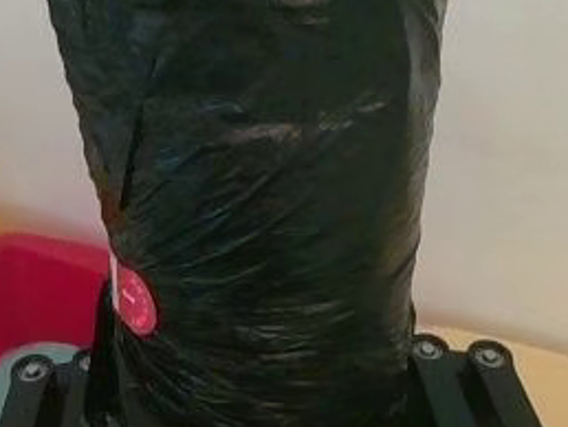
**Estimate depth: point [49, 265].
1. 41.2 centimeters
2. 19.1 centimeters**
1.

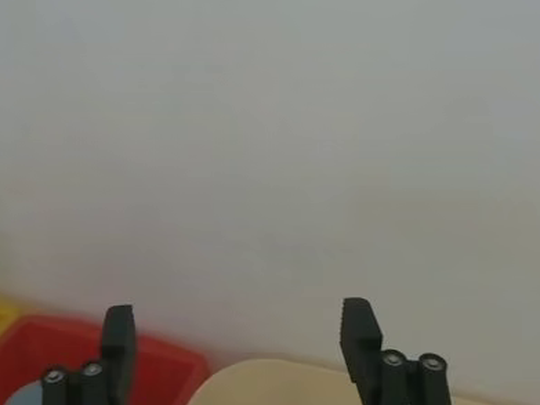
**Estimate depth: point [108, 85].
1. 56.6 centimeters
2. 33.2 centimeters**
2.

